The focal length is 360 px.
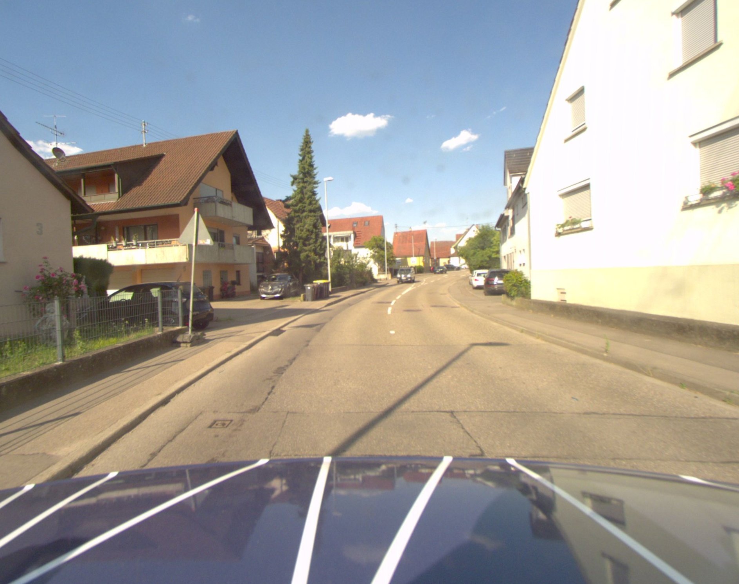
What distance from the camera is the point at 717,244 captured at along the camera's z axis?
6.85 m

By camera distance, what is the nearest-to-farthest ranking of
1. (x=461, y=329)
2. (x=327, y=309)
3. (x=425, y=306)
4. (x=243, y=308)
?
(x=461, y=329), (x=327, y=309), (x=243, y=308), (x=425, y=306)

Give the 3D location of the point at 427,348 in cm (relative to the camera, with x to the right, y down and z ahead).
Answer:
(154, 159, 1038)

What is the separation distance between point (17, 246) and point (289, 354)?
6788 mm

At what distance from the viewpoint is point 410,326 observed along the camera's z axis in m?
14.9

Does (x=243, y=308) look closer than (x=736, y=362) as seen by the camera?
No

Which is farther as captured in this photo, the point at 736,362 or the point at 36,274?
the point at 36,274

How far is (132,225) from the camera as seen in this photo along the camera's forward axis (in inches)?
747

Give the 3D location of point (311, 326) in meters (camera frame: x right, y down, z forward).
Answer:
(-1.99, 1.14, 11.66)

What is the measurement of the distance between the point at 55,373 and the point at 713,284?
10.7 metres

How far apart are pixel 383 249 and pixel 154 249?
50.2m

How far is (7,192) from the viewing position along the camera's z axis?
7.02m

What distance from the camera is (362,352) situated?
388 inches

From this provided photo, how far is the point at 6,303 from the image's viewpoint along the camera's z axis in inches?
277

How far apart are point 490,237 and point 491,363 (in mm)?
40237

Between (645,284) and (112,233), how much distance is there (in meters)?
23.8

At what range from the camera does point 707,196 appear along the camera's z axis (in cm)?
712

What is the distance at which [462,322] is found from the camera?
16384mm

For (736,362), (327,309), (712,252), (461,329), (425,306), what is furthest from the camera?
(425,306)

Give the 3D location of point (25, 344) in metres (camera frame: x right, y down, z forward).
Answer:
(-7.48, 1.14, 6.91)

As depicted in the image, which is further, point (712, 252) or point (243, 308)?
point (243, 308)

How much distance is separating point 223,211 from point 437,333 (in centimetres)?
1466

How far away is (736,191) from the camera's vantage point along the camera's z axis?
21.7 ft
